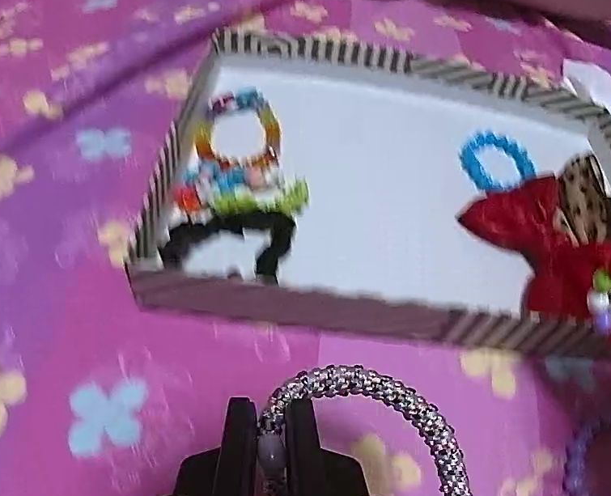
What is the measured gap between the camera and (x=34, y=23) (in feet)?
1.415

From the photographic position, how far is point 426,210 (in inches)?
11.87

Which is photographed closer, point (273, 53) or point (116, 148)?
point (116, 148)

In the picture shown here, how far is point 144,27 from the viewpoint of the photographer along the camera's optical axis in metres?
0.425

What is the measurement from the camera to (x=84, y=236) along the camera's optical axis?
26.2 cm

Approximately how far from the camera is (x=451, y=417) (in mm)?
220

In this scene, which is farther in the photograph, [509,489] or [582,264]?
[582,264]

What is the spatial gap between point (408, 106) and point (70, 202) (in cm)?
25.5

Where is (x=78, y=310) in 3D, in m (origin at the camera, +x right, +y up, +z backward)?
(-0.114, -0.030, -0.232)

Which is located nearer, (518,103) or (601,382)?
(601,382)

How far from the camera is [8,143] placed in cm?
29.3

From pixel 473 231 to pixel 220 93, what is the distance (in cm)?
20.5

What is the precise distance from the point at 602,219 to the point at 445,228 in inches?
4.03

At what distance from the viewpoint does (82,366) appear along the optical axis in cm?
21.3

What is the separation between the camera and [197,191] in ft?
0.892

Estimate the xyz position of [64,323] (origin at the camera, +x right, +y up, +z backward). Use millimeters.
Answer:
(-120, -36, -226)

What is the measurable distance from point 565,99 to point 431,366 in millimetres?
276

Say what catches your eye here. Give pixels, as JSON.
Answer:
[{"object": "silver woven bangle", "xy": [403, 399]}]
